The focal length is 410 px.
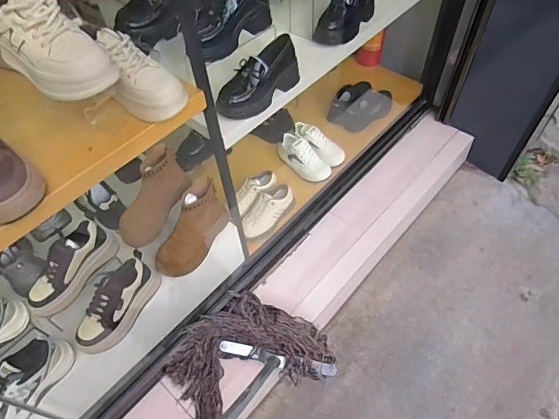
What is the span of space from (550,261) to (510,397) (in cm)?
54.9

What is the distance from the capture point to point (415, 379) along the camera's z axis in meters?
1.295

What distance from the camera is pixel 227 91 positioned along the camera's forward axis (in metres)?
0.919

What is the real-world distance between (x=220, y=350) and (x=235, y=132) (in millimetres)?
643

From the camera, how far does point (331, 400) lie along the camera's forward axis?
1256 mm

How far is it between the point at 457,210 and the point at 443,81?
52.3 cm

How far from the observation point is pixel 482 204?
167.5 cm

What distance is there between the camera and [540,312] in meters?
1.426

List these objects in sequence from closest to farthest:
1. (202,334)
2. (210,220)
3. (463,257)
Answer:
(210,220) < (202,334) < (463,257)

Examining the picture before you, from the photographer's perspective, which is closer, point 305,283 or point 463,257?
point 305,283

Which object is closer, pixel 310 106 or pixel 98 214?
pixel 98 214

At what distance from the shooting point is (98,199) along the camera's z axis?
1119mm

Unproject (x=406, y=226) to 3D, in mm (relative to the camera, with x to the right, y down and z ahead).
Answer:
(492, 65, 1609)

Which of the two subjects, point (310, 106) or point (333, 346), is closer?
point (333, 346)

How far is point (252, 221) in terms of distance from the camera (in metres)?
1.274

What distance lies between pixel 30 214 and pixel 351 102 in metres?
1.257

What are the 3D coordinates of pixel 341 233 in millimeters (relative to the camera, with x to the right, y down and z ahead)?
(216, 83, 1435)

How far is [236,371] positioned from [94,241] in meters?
0.542

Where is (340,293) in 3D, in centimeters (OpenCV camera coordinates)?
(20.4, 28.5, 139.4)

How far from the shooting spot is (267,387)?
1.285 meters

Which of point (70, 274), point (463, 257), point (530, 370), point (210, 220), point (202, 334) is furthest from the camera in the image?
point (463, 257)

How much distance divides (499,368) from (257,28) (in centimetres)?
124.5

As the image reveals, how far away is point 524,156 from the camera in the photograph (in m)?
1.802
